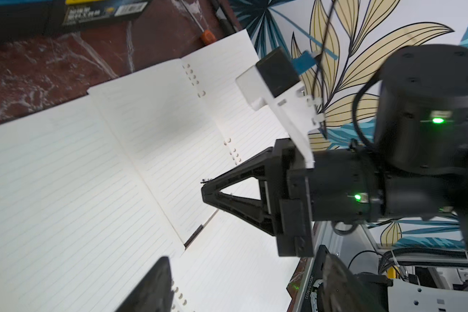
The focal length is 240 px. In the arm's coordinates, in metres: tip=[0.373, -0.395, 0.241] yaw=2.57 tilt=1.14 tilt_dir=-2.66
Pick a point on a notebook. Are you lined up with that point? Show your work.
Notebook: at (52, 203)
Spot straight below the gripper: (80, 256)
Gap right in the image ≈ -0.034 m
Gap up in the image ≈ 0.044 m
Image right, in the arm's axes = (cos(yaw), sin(yaw)) = (cos(2.57), sin(2.57)) = (-0.841, 0.541)
Image up, in the arm's axes = (-sin(yaw), cos(yaw)) = (-0.541, -0.841)
Move = gap right * image right + gap up * image up = -0.034 * (-0.841, 0.541) + 0.044 * (-0.541, -0.841) = (0.005, -0.055) m
New position = tip + move = (0.373, -0.395) + (0.005, -0.055) = (0.378, -0.450) m
Length of the move = sqrt(0.005^2 + (-0.055)^2) = 0.055 m
Lined up (within 0.02 m)? 0.055 >= 0.02, so no
